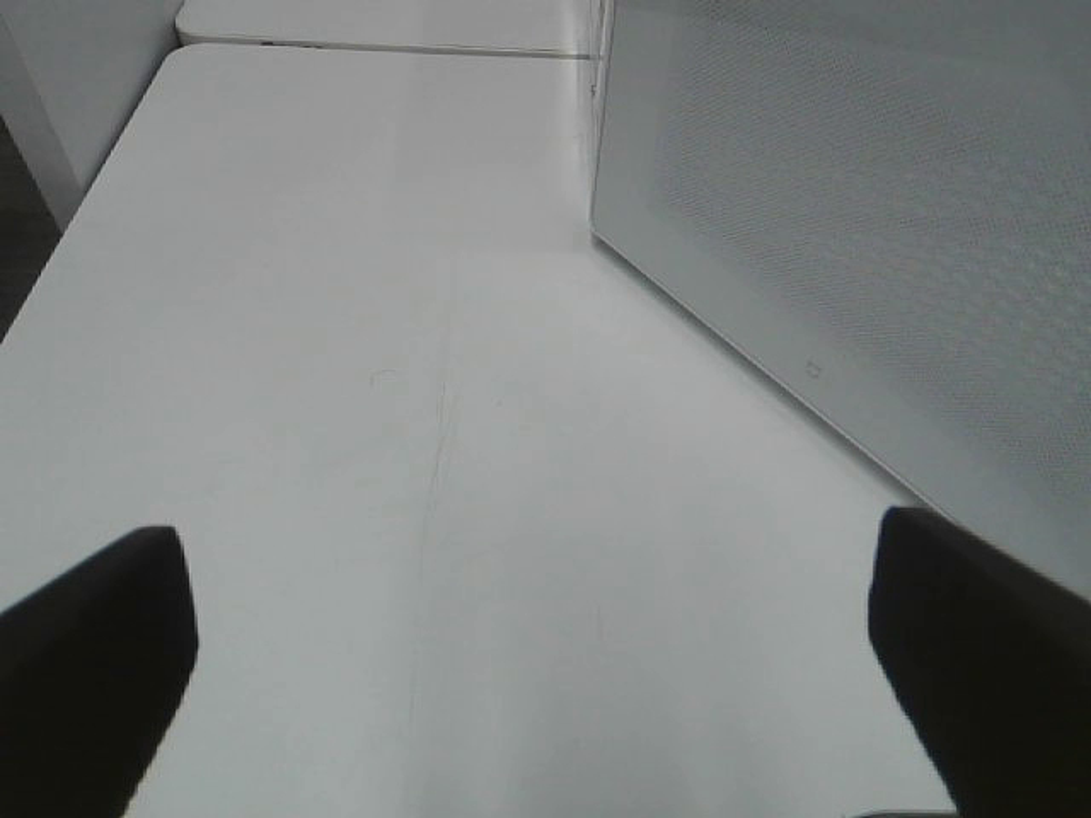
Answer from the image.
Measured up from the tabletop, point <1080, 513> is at six centimetres.
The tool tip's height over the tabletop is twenty-four centimetres.
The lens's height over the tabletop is thirty-five centimetres.
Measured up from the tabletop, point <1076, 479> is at seven centimetres.
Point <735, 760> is zero centimetres above the tabletop.
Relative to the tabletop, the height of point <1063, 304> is fourteen centimetres.
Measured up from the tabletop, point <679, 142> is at ten centimetres.
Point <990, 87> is twenty centimetres above the tabletop.
